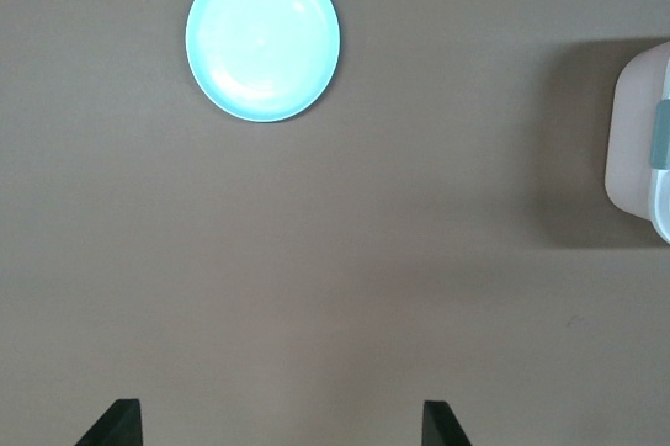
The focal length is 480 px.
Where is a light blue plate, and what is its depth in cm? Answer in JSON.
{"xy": [265, 38], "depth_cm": 57.8}
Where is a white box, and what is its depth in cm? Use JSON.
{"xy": [668, 131], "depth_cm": 44.5}
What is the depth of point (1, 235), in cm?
65.3
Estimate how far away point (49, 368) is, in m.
0.698
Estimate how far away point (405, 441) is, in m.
0.704
